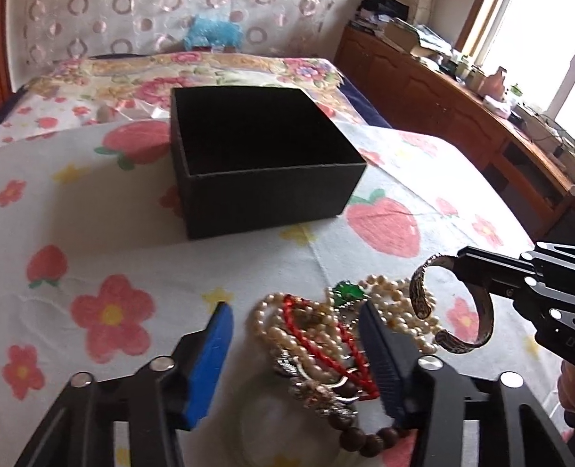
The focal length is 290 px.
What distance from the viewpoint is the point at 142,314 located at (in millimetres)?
150

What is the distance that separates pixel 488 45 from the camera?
4.282 feet

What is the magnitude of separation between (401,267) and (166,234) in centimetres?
18.2

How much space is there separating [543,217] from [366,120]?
0.880m

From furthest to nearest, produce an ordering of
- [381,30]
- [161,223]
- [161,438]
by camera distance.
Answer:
[381,30] > [161,223] > [161,438]

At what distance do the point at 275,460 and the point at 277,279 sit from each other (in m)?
0.113

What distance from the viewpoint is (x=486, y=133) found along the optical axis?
106.4 cm

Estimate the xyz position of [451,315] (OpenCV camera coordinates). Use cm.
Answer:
(13.3, 6.7, 20.1)

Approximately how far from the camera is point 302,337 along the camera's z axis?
14.6 cm

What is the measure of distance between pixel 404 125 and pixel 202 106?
1.596m

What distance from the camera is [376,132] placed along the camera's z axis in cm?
37.2

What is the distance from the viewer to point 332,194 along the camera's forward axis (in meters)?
0.212

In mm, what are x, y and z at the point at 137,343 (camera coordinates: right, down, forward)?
(-84, 61, 138)

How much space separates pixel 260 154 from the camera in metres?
0.269

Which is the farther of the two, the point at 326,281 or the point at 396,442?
the point at 326,281

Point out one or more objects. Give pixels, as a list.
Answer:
- silver cuff bangle [452, 305]

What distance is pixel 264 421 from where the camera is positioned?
12.9 cm

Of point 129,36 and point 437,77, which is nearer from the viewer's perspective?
point 437,77
